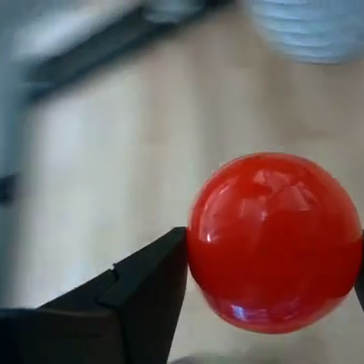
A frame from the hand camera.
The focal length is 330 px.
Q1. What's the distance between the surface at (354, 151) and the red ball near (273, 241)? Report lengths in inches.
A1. I get 8.5 inches.

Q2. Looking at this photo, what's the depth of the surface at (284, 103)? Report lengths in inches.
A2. Approximately 12.0 inches.

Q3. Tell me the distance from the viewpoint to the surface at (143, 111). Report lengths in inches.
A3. 16.3 inches from the camera.

